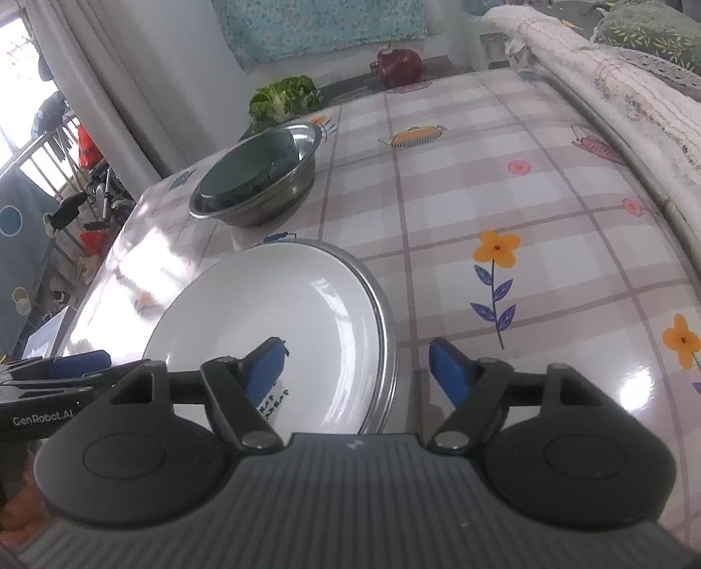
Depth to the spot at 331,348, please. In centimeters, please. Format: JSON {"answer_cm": 16.3}
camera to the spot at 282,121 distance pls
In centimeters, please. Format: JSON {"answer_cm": 66.8}
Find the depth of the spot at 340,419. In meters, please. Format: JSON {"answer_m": 0.134}
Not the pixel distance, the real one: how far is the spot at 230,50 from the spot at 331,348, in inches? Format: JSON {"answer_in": 91.0}
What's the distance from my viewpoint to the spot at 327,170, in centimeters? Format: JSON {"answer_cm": 35.9}
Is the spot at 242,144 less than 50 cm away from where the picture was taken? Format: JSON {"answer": true}
